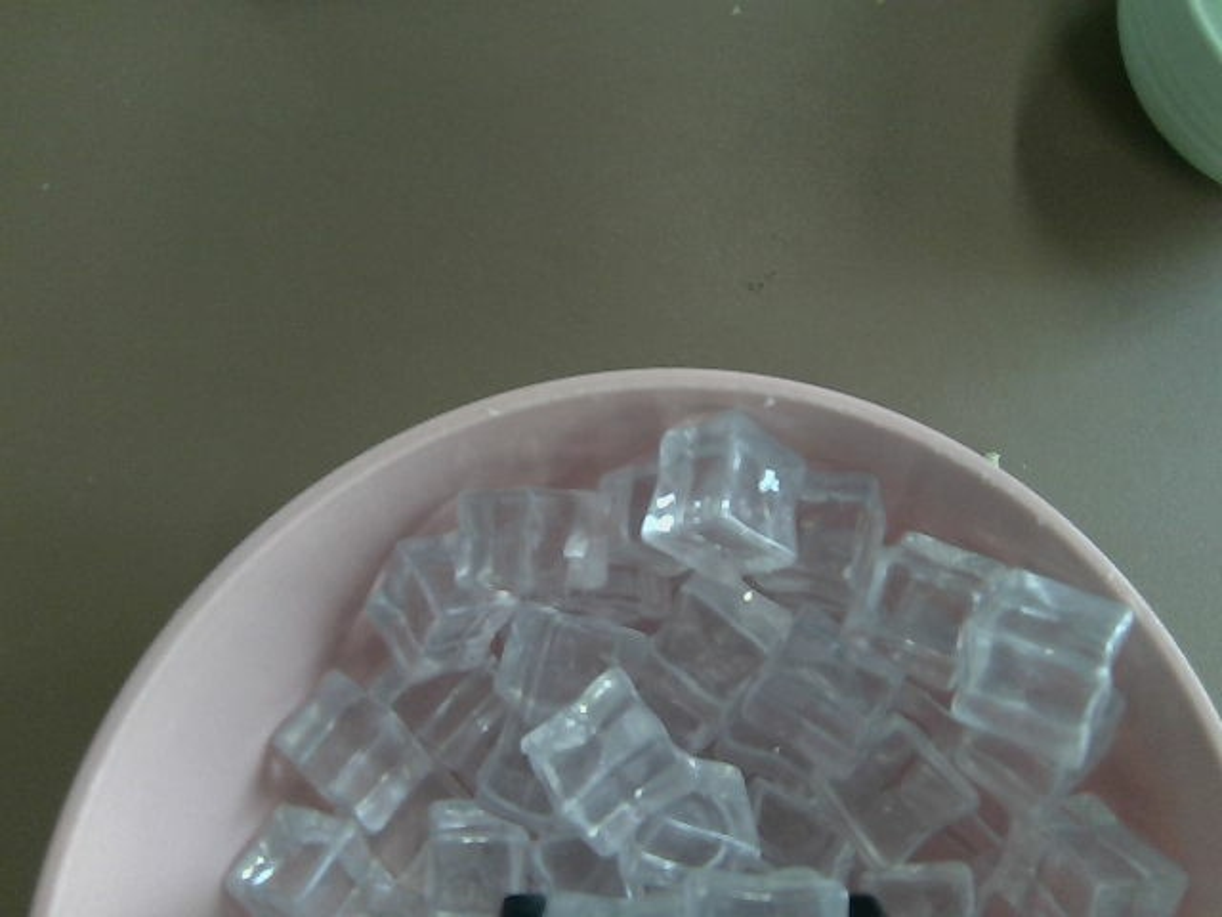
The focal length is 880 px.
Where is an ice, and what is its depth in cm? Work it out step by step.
Location: (728, 488)
Edges: (656, 483), (795, 499)
Apparent span = √((795 − 656)² + (499 − 483)²) = 140 px
Actual span ≈ 2.6 cm
Depth = focal length × actual span ÷ apparent span = 880 × 2.6 ÷ 140 = 16.3 cm
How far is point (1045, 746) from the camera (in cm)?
15.8
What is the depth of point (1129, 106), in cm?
28.0
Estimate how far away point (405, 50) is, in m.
0.27
